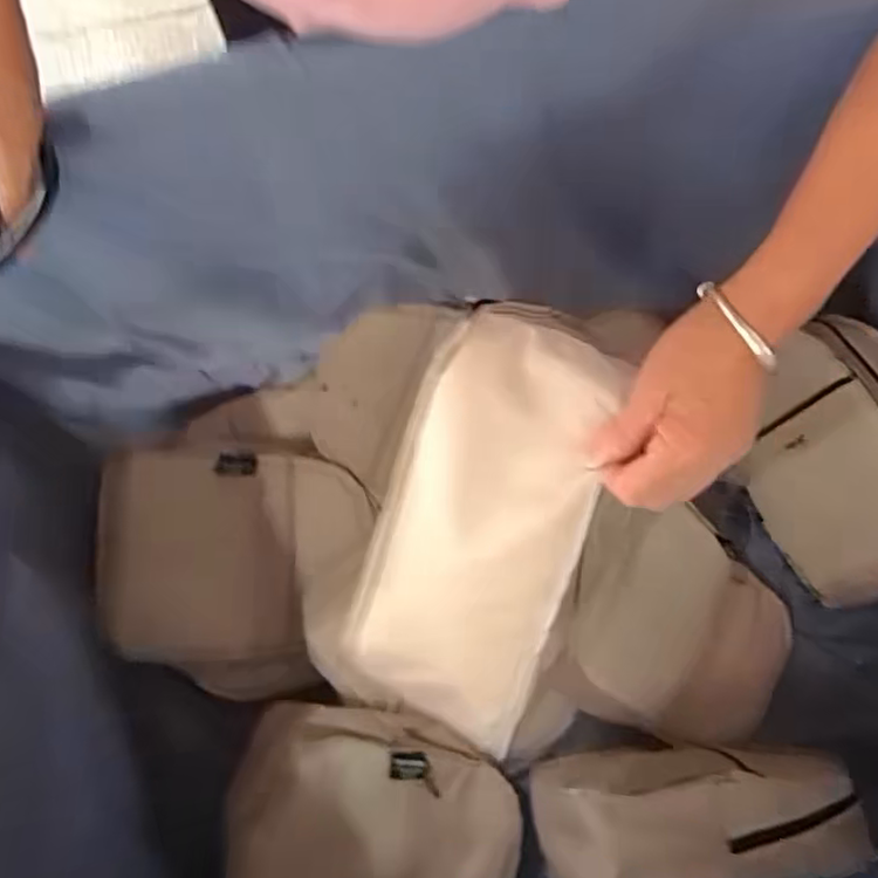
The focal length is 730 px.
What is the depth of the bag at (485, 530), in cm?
47.2
